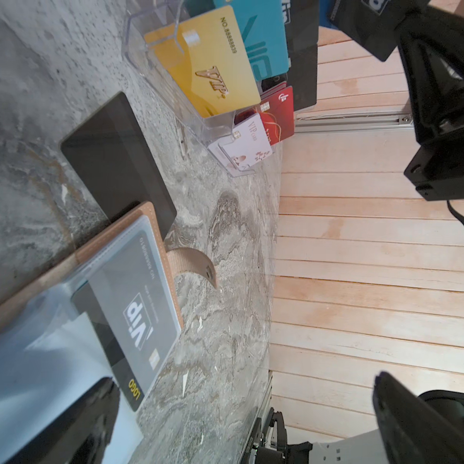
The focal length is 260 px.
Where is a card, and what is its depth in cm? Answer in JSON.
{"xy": [208, 68], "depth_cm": 17.8}
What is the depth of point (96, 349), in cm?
12.0
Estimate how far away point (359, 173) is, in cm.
79.6
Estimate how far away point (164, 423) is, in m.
0.203
